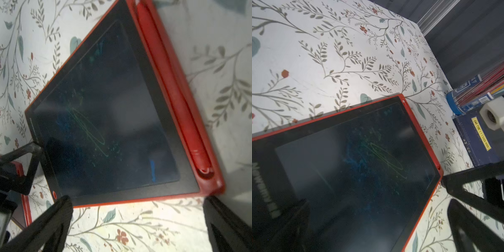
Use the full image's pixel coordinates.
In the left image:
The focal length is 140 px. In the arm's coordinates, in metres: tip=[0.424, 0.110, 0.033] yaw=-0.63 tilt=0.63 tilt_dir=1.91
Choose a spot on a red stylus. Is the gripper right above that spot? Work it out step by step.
Red stylus: at (174, 94)
Going straight down, the gripper lands at: (154, 189)
Error right in the image ≈ 0.016 m
Error up in the image ≈ 0.068 m
Image right, in the arm's axes = (cos(yaw), sin(yaw)) = (cos(-0.63), sin(-0.63)) = (0.808, -0.589)
Image up, in the arm's axes = (-sin(yaw), cos(yaw)) = (0.589, 0.808)
Move = error right × image right + error up × image up = 0.016 × (0.808, -0.589) + 0.068 × (0.589, 0.808) = (0.053, 0.046) m
New position = tip + move = (0.424, 0.110) + (0.053, 0.046) = (0.477, 0.156) m
Length of the move = √(0.053² + 0.046²) = 0.070 m
Lined up (within 0.02 m)? 0.070 ≥ 0.02, so no
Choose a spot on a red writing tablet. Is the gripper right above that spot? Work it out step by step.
Red writing tablet: at (111, 113)
Going straight down, the gripper lands at: (154, 189)
Error right in the image ≈ -0.039 m
Error up in the image ≈ 0.054 m
Image right, in the arm's axes = (cos(yaw), sin(yaw)) = (cos(-0.63), sin(-0.63)) = (0.808, -0.589)
Image up, in the arm's axes = (-sin(yaw), cos(yaw)) = (0.589, 0.808)
Move = error right × image right + error up × image up = -0.039 × (0.808, -0.589) + 0.054 × (0.589, 0.808) = (0.000, 0.067) m
New position = tip + move = (0.424, 0.110) + (0.000, 0.067) = (0.424, 0.177) m
Length of the move = √(0.000² + 0.067²) = 0.067 m
Lined up (within 0.02 m)? 0.067 ≥ 0.02, so no
